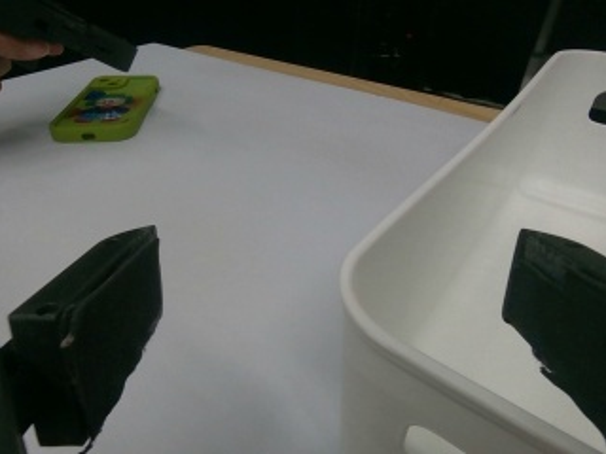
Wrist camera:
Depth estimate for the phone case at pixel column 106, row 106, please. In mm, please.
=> 403
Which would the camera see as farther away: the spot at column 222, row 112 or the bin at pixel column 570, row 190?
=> spot at column 222, row 112
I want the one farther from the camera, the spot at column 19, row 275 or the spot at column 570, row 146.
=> spot at column 570, row 146
